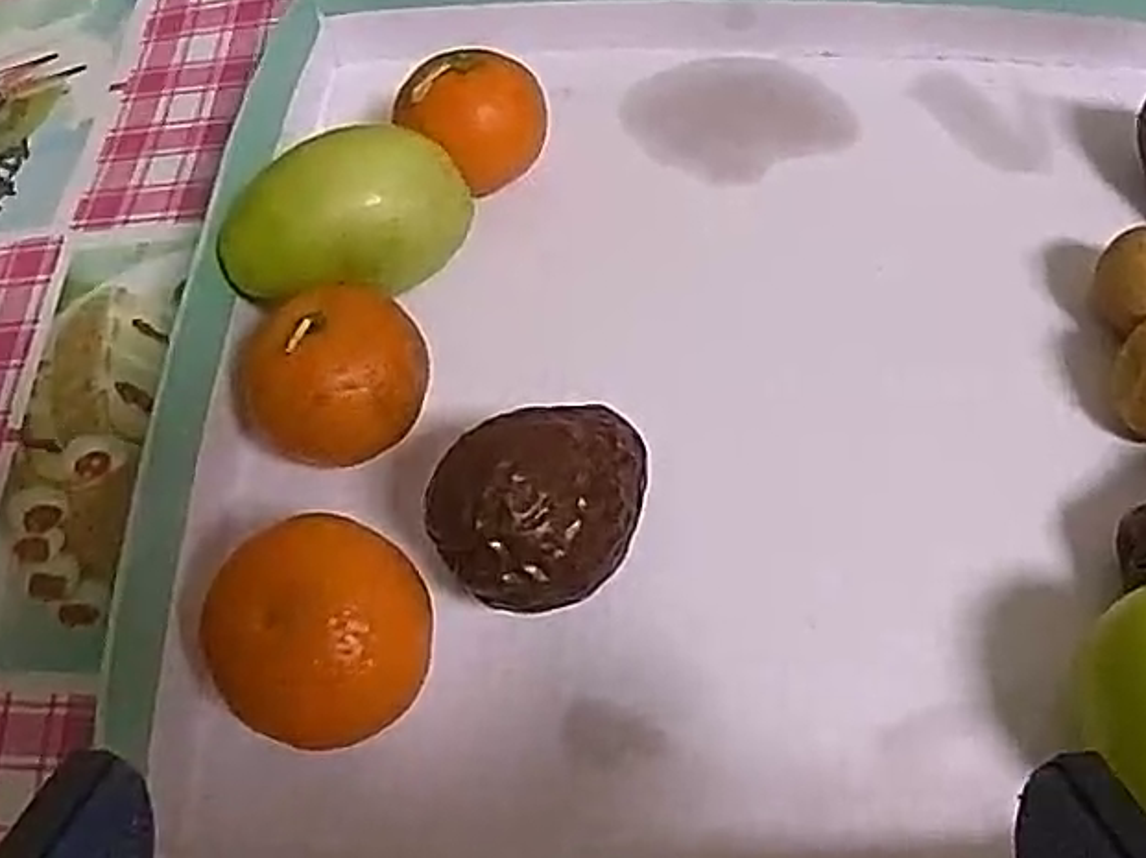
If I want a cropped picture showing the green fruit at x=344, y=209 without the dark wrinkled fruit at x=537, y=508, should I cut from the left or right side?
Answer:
right
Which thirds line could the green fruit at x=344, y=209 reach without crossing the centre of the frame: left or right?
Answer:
left
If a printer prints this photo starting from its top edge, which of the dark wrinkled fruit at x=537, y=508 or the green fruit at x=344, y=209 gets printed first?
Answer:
the green fruit
